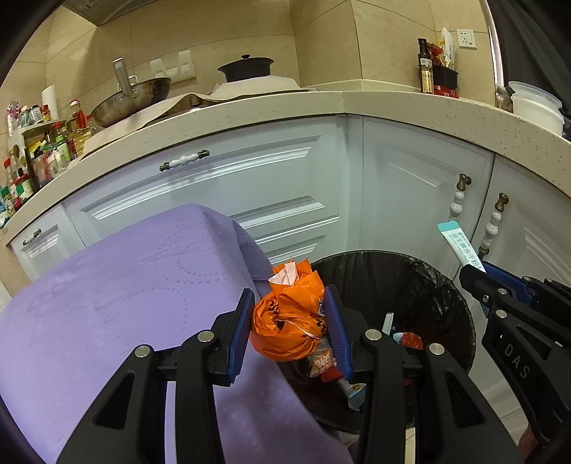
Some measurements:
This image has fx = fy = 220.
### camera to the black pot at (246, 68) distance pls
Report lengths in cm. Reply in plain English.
The distance between the lens and the black pot at (246, 68) is 54.5 centimetres.

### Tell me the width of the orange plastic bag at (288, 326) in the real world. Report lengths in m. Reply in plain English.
Measured across, the orange plastic bag at (288, 326) comes to 0.033 metres.

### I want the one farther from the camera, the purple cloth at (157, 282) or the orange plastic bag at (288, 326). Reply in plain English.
From the camera's viewpoint, the farther of the purple cloth at (157, 282) and the orange plastic bag at (288, 326) is the purple cloth.

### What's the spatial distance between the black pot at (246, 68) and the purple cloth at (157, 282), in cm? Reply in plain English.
Going straight from the black pot at (246, 68) to the purple cloth at (157, 282) covers 69.2 centimetres.

